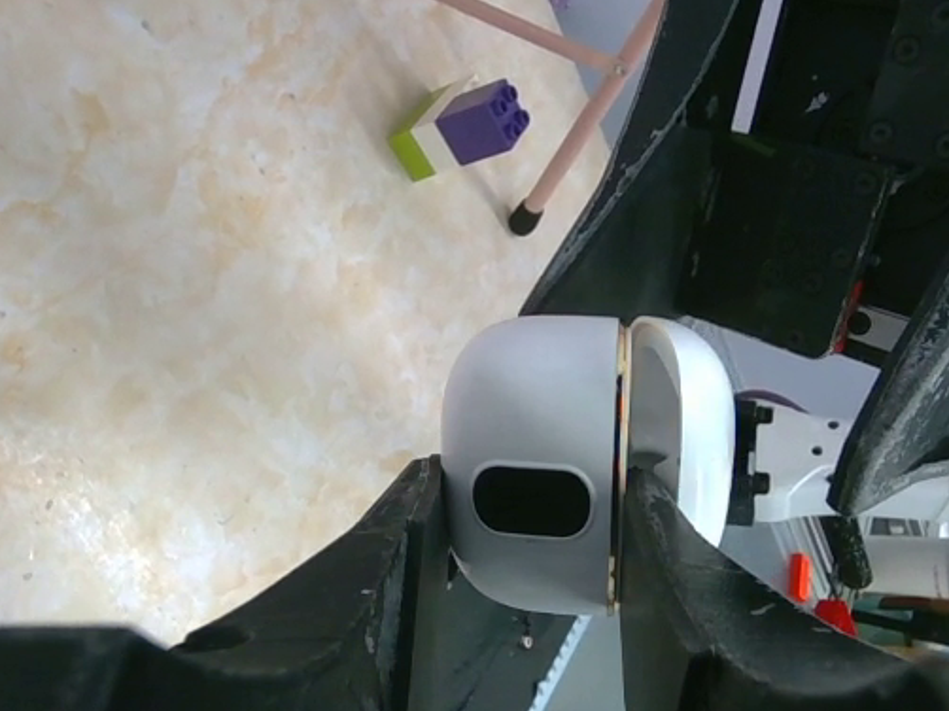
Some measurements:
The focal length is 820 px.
How big is the sideways gap from the hand to the charging case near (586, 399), and which way?

Right: 8 mm

